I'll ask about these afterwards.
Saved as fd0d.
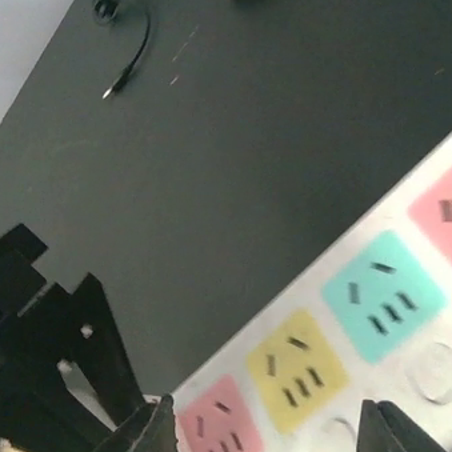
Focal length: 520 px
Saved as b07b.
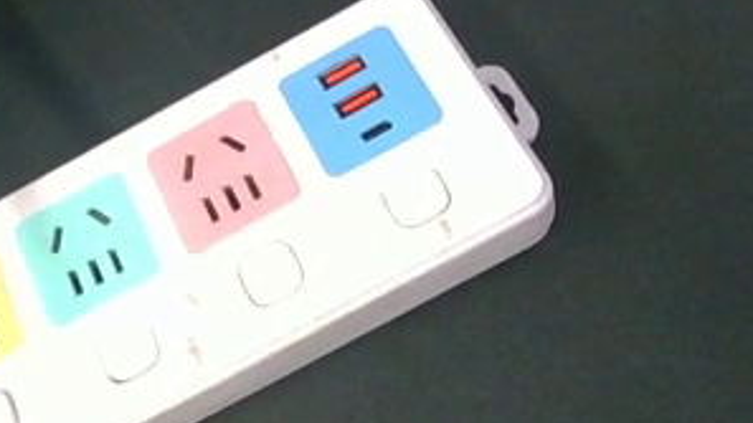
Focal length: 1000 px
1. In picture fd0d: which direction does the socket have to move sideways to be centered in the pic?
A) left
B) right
A
